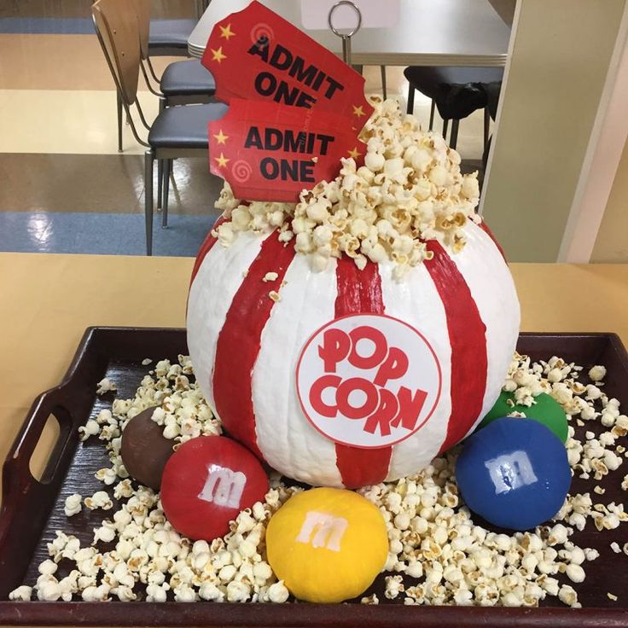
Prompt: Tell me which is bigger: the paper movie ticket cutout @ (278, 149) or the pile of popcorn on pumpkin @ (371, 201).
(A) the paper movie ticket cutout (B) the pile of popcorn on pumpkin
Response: (B)

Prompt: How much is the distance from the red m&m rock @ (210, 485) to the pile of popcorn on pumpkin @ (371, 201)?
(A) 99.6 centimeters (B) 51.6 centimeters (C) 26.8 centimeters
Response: (C)

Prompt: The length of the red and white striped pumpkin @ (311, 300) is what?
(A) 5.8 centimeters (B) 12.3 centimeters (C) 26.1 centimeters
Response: (C)

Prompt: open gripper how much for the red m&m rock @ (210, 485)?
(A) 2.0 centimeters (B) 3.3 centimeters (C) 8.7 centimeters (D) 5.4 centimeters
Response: (C)

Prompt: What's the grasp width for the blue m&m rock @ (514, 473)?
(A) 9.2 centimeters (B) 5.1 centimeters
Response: (A)

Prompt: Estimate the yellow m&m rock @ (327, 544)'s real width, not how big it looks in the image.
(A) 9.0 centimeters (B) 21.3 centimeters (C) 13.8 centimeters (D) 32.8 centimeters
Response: (A)

